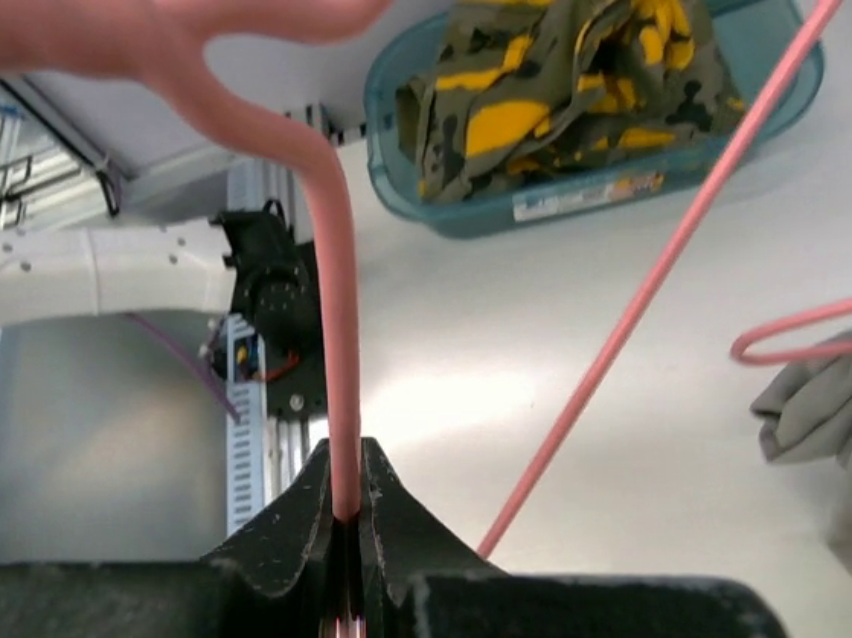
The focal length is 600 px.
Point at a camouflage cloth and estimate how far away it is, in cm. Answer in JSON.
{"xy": [544, 90], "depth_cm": 45.4}
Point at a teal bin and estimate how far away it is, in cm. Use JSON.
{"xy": [755, 31], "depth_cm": 51.5}
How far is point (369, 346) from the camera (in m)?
0.58
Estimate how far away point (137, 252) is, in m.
0.45
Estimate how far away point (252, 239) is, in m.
0.50
